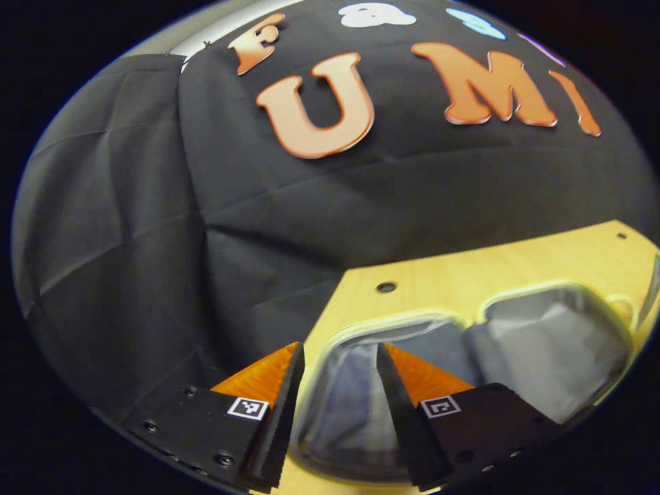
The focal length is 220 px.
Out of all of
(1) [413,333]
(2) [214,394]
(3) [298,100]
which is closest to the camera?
(2) [214,394]

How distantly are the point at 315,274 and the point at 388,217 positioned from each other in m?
0.30

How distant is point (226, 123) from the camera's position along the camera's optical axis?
516mm

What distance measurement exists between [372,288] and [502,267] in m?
0.36

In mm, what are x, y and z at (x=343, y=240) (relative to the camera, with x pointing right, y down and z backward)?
(39, -24, -637)

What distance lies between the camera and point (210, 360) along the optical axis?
0.53 metres

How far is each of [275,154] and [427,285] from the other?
0.56 m

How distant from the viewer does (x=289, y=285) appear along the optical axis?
2.280 feet

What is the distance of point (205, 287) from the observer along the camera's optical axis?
61.5cm

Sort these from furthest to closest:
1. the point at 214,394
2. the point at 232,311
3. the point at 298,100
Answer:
the point at 232,311
the point at 298,100
the point at 214,394

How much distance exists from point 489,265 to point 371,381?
0.46 metres

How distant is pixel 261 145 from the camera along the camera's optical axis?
0.54 m

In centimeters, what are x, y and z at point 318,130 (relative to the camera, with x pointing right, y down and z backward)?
(-3.1, -33.4, -48.3)

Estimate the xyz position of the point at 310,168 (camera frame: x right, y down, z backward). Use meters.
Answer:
(-0.053, -0.237, -0.548)

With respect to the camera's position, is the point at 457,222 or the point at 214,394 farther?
the point at 457,222

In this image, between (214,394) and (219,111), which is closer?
(214,394)

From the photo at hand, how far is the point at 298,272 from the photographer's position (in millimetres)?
693

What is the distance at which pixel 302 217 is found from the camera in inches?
24.18

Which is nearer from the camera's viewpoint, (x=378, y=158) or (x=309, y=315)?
(x=378, y=158)

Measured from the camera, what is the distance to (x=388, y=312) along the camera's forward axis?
0.44 metres

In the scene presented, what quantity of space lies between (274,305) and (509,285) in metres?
0.68

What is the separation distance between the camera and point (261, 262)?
2.229 feet

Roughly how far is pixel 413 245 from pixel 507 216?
30.5cm
